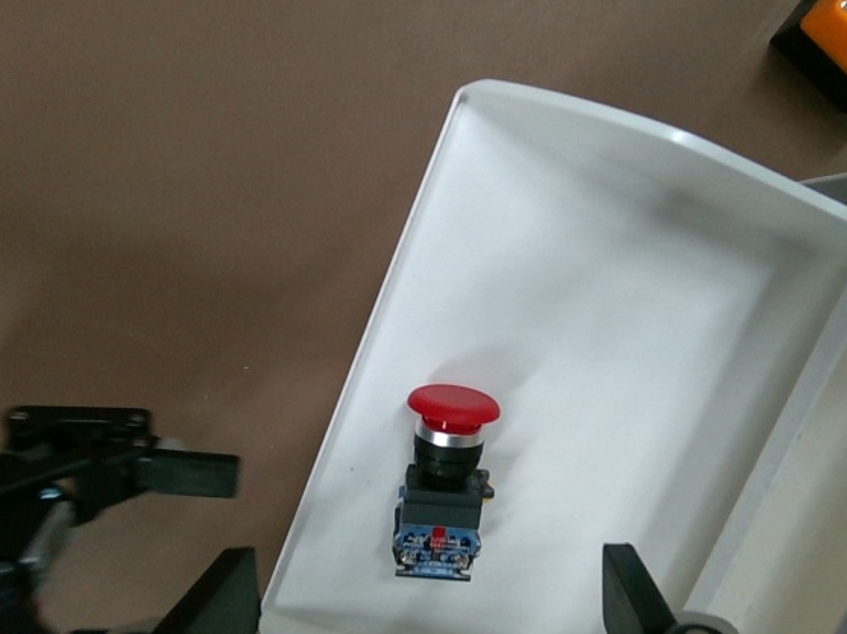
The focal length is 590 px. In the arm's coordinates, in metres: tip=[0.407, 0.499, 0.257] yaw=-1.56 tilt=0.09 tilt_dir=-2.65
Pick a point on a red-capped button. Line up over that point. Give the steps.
Red-capped button: pixel (453, 408)
Going straight down, the gripper lands at: (431, 451)
Offset right in the picture ~ 0.008 m
Offset up in the picture ~ 0.019 m
Picture right, in the arm's axes = (cos(yaw), sin(yaw)) = (cos(-1.56), sin(-1.56)) = (0.011, -1.000)
Picture up, in the arm's axes = (-sin(yaw), cos(yaw)) = (1.000, 0.011)
Move = offset right * picture right + offset up * picture up = 0.008 * (0.011, -1.000) + 0.019 * (1.000, 0.011) = (0.019, -0.008) m
Target = tip + move = (0.407, 0.499) + (0.019, -0.008) = (0.426, 0.491) m
Length of the move = sqrt(0.019**2 + (-0.008)**2) = 0.021 m
Lined up before the move (within 0.02 m)? 0.021 >= 0.02, so no
